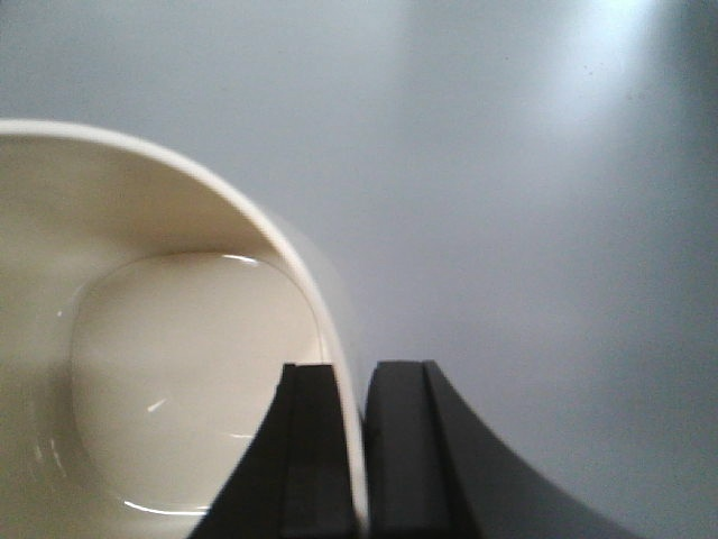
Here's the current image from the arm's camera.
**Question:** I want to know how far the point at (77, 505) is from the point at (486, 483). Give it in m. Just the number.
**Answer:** 0.140

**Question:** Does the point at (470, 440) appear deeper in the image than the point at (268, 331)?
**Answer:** no

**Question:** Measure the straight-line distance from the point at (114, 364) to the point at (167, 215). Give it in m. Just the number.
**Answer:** 0.054

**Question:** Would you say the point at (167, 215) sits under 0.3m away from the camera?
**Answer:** yes

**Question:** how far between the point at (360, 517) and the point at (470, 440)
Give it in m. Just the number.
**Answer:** 0.021

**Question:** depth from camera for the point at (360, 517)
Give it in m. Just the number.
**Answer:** 0.081

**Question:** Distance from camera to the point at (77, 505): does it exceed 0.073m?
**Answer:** yes

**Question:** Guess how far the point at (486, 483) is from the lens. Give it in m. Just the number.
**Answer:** 0.076

